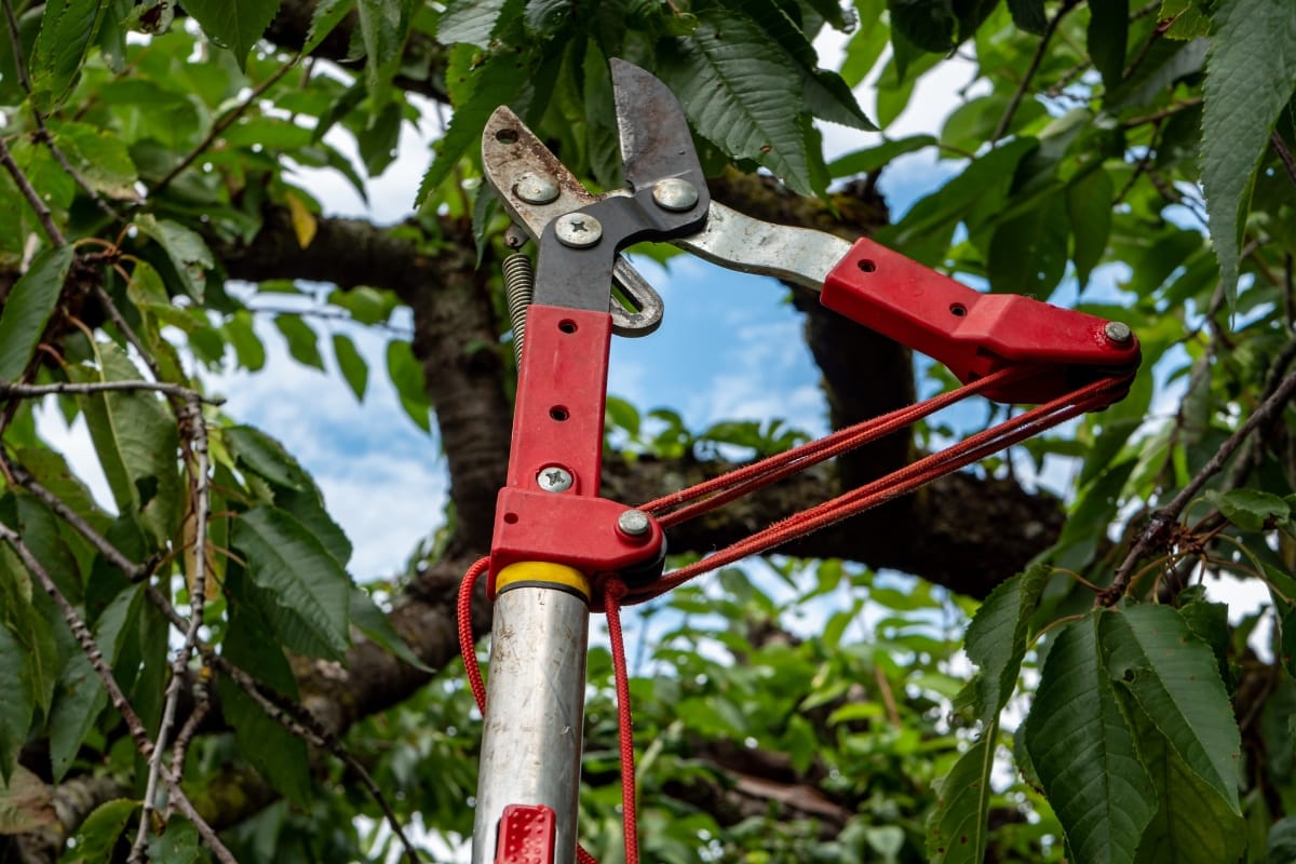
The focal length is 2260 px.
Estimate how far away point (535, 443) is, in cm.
76.9
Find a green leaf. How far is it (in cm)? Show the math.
Position in the image: (1177, 690)
Edge pixels: (1125, 610), (1239, 812)
Size in the image = sqrt((1239 - 1125)^2 + (812 - 610)^2) = 232 px
Physical size ≈ 8.4 cm
Distance = focal length * physical size / size in the image = 2260 * 8.4 / 232 = 81.8 cm
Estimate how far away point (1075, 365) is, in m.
0.81
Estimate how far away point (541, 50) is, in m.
0.94
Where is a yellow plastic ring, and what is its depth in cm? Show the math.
Position in the image: (542, 577)
Edge pixels: (495, 574), (589, 580)
Size in the image = sqrt((589 - 495)^2 + (580 - 574)^2) = 94 px
Physical size ≈ 3.1 cm
Distance = focal length * physical size / size in the image = 2260 * 3.1 / 94 = 74.5 cm
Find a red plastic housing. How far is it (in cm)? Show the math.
Position in the image: (973, 325)
Edge pixels: (825, 279), (1136, 364)
Size in the image = sqrt((1136 - 825)^2 + (364 - 279)^2) = 322 px
Physical size ≈ 11.6 cm
Distance = focal length * physical size / size in the image = 2260 * 11.6 / 322 = 81.4 cm
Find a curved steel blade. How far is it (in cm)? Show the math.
Position in the image: (539, 161)
Edge pixels: (487, 122), (653, 329)
Size in the image = sqrt((653 - 487)^2 + (329 - 122)^2) = 265 px
Physical size ≈ 9.8 cm
Distance = focal length * physical size / size in the image = 2260 * 9.8 / 265 = 83.6 cm
